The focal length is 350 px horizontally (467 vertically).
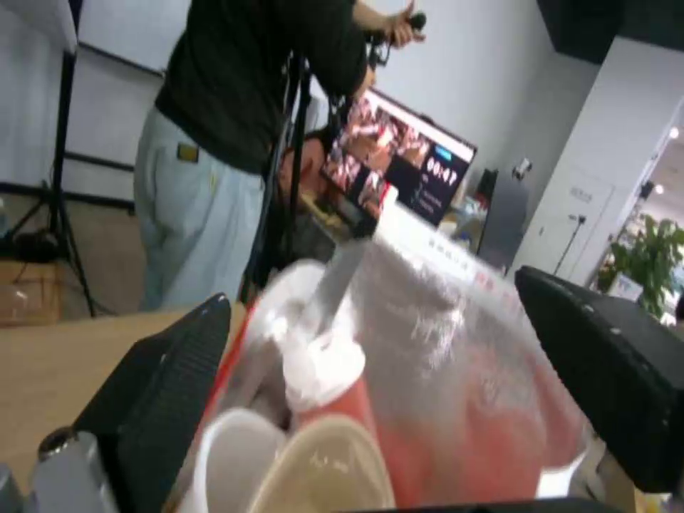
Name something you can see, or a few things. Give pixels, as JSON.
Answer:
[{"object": "red drink cup", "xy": [335, 407]}, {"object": "tan bowl", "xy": [328, 470]}, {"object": "white bowl", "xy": [231, 456]}]

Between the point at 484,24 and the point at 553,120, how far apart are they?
1.899 m

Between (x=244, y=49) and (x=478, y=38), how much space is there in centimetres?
385.7

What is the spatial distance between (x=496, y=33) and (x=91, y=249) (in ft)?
14.126

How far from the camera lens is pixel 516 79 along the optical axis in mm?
4676

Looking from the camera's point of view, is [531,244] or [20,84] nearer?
[20,84]

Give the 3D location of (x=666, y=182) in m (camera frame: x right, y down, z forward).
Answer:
(4.029, -0.723, 4.284)

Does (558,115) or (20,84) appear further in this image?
(558,115)

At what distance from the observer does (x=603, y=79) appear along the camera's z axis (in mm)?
4518

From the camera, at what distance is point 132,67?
2124 millimetres

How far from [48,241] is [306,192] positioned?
1270mm

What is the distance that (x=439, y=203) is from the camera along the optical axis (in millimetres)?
1241

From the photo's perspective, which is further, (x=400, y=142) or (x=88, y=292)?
(x=88, y=292)

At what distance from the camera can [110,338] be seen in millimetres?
518

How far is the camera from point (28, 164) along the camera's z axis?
2129 mm

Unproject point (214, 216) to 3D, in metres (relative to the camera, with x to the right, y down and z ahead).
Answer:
(-0.323, -0.083, 0.888)

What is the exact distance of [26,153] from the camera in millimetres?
2105

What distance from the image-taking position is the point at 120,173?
2357mm
